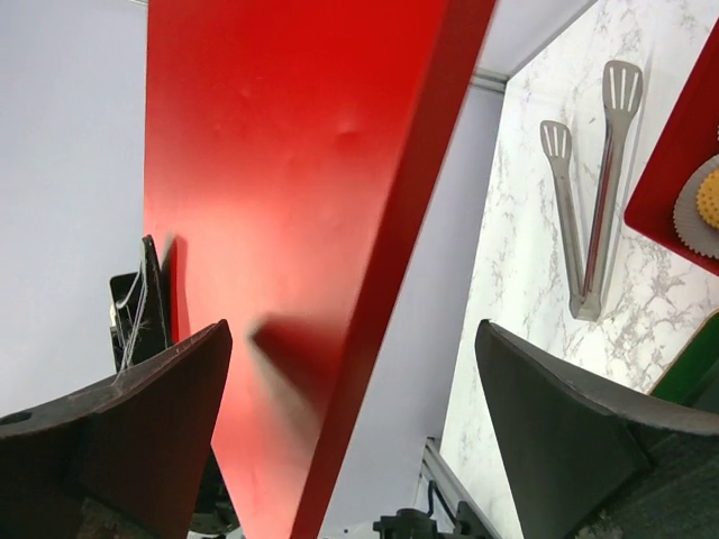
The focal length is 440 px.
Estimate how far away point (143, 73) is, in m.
0.80
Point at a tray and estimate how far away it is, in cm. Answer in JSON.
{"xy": [688, 140], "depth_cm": 32.6}
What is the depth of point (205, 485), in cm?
33.4
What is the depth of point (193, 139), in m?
0.19
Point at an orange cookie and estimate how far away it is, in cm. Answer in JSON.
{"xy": [708, 195], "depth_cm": 32.5}
